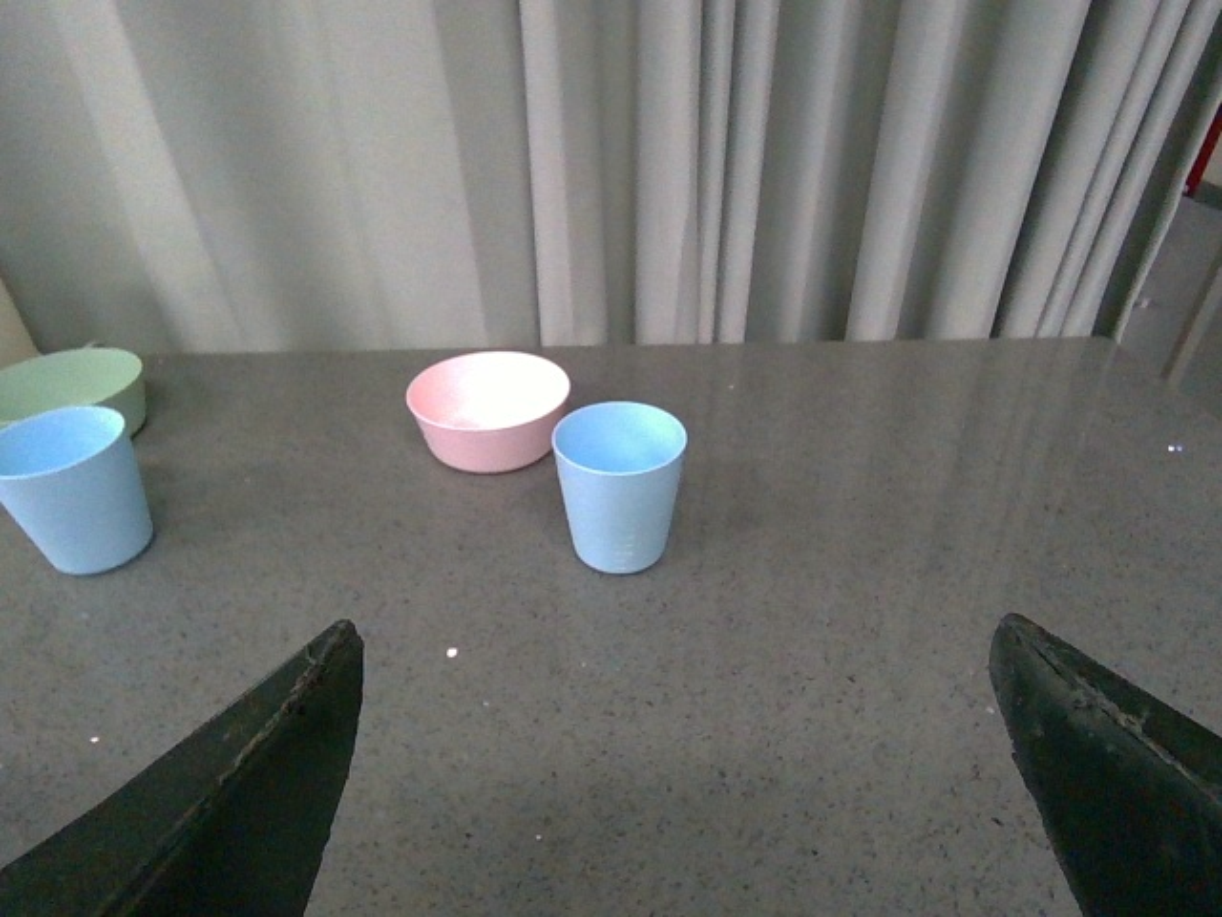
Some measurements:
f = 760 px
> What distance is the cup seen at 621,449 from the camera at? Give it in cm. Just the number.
47.4
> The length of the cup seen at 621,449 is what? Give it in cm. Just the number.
10.3
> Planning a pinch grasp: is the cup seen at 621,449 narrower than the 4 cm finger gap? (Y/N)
N
